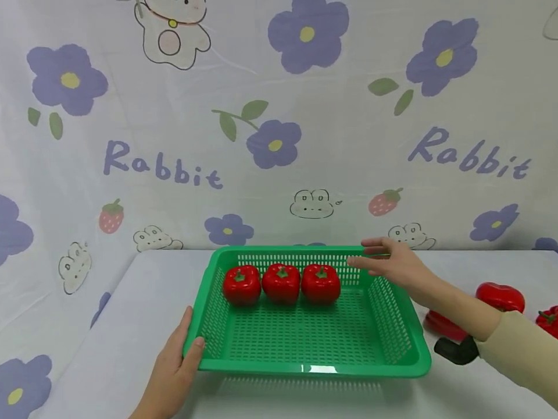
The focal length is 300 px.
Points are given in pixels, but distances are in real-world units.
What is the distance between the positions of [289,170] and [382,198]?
0.698 ft

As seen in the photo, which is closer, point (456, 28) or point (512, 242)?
point (456, 28)

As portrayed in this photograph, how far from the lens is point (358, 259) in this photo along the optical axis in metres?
0.47

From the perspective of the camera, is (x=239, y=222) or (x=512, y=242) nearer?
(x=239, y=222)

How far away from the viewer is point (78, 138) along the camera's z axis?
54.2 centimetres

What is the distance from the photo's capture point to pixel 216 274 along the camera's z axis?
0.58 metres

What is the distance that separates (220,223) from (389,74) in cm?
48.0

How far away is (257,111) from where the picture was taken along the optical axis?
53.9cm

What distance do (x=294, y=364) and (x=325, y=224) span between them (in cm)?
32.4

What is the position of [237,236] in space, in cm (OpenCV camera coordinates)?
(-10.3, 7.4, 74.0)

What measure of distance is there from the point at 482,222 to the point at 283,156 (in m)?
0.50

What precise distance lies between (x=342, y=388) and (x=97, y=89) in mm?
697

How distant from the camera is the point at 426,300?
41.8 cm

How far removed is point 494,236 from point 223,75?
738 mm

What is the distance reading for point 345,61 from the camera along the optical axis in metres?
0.49

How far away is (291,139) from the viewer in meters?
0.57

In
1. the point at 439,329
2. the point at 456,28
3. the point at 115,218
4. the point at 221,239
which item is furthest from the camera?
the point at 221,239

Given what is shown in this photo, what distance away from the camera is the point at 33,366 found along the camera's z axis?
467 mm

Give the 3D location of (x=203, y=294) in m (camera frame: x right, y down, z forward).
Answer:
(-0.133, 0.165, 0.524)

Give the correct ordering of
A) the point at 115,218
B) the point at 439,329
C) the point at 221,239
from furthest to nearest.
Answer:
the point at 221,239 > the point at 115,218 > the point at 439,329

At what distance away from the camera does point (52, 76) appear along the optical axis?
0.48 m

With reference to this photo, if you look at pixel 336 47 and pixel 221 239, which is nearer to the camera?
pixel 336 47

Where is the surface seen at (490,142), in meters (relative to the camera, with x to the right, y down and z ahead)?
(0.400, -0.141, 0.592)
